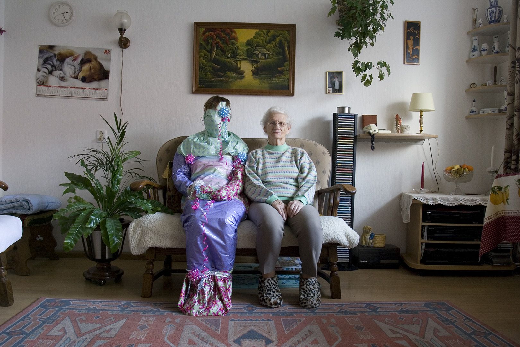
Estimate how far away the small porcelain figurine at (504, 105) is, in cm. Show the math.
Endpoints: (506, 91), (500, 112)
Physical size ≈ 17.7 cm
Size in the image = √((506 - 500)² + (112 - 91)²) = 22 px
Focal length ≈ 370 px
Depth = focal length · physical size / size in the image = 370 · 17.7 / 22 = 297.7 cm
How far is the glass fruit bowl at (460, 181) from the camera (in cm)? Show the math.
Endpoints: (443, 175), (473, 175)
Physical size ≈ 24.3 cm
Size in the image = 473 - 443 = 30 px
Depth = focal length · physical size / size in the image = 370 · 24.3 / 30 = 299.7 cm
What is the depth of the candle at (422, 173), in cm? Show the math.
Endpoints: (423, 161), (422, 188)
Physical size ≈ 22.7 cm
Size in the image = √((423 - 422)² + (188 - 161)²) = 27 px
Depth = focal length · physical size / size in the image = 370 · 22.7 / 27 = 311.1 cm
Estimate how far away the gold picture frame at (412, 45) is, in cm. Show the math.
Endpoints: (412, 20), (411, 64)
Physical size ≈ 37.0 cm
Size in the image = √((412 - 411)² + (64 - 20)²) = 44 px
Depth = focal length · physical size / size in the image = 370 · 37.0 / 44 = 311.1 cm
